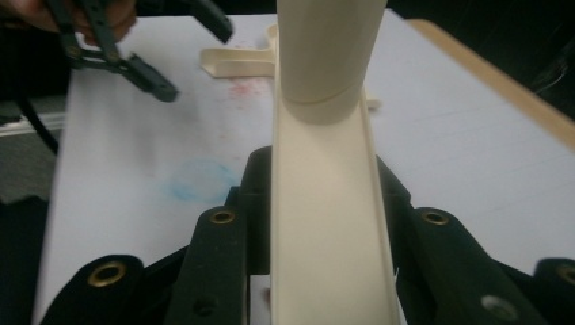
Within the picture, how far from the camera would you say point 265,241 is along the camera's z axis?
0.079m

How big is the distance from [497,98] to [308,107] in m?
0.394

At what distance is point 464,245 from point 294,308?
3.9 cm

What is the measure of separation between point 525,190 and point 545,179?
0.035 m

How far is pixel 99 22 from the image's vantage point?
218 millimetres

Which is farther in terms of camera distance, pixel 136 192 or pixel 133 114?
pixel 133 114

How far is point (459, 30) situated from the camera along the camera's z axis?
1.178 m

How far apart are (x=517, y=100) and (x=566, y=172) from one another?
150mm

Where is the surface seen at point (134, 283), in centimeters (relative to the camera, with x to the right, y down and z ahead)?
(-3.0, 2.4, 5.7)

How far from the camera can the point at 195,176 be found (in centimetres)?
23.9

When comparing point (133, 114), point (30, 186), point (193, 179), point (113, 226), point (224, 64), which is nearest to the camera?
point (113, 226)

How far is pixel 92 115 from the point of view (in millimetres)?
270

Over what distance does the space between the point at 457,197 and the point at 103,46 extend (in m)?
0.312

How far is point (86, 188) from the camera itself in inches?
8.67

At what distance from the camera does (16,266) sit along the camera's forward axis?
0.800 feet

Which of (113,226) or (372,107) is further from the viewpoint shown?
(372,107)

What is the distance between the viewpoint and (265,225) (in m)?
0.080

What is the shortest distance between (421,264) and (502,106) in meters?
0.398

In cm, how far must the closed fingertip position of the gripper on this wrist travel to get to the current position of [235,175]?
14.2

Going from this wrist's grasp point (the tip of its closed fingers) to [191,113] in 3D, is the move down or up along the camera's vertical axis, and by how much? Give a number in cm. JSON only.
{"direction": "up", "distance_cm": 5.7}

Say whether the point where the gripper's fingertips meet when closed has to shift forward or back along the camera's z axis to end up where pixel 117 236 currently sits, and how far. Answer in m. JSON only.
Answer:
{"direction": "forward", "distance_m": 0.086}

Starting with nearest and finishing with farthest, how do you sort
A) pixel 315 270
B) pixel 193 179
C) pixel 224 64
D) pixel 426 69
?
pixel 315 270
pixel 193 179
pixel 224 64
pixel 426 69

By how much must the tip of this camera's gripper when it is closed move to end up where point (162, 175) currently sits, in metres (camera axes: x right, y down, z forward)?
(-0.109, 0.001, 0.123)

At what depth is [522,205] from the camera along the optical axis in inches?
10.33

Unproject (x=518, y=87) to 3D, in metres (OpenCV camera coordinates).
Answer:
(0.346, -0.113, 0.435)

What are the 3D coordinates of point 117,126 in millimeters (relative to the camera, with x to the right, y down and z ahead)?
(-152, -33, 264)

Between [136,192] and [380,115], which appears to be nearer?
[136,192]
